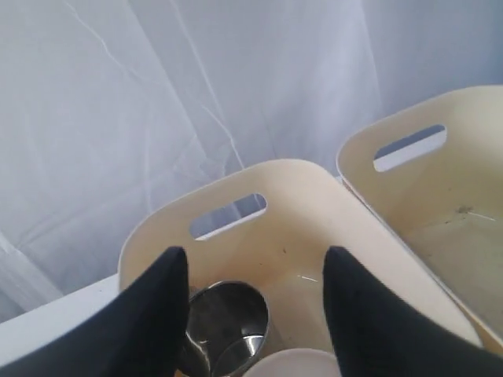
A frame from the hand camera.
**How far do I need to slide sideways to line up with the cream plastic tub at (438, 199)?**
0.195m to the right

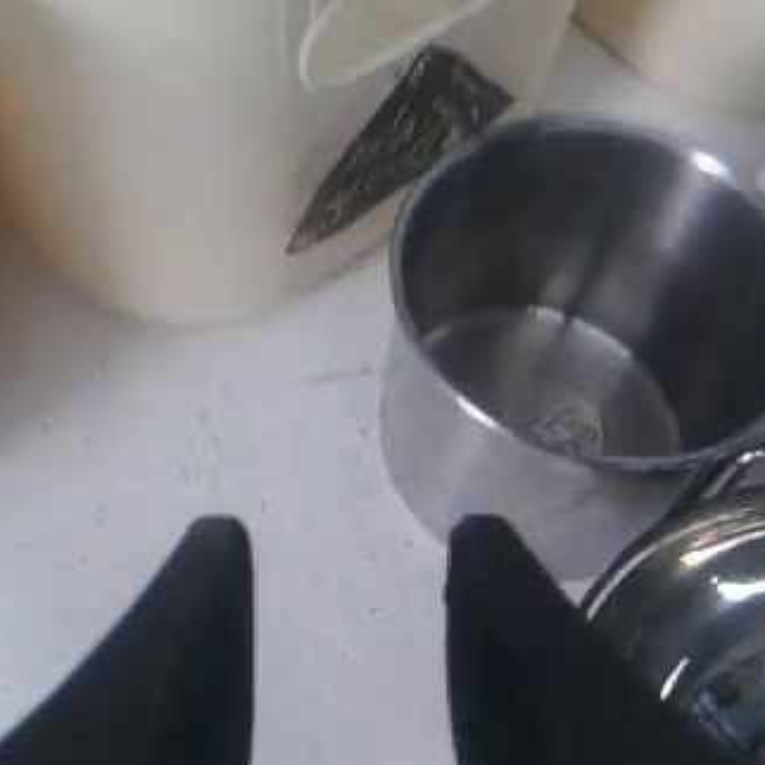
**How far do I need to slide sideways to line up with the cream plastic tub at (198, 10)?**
0.024m to the left

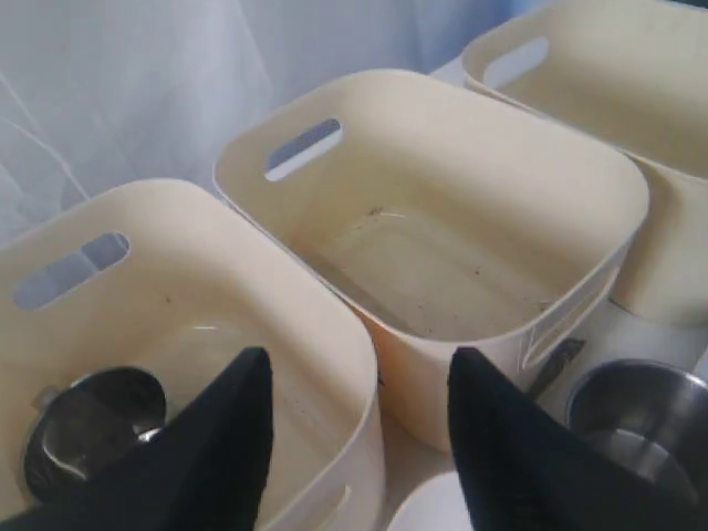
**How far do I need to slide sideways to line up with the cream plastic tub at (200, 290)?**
0.119m to the left

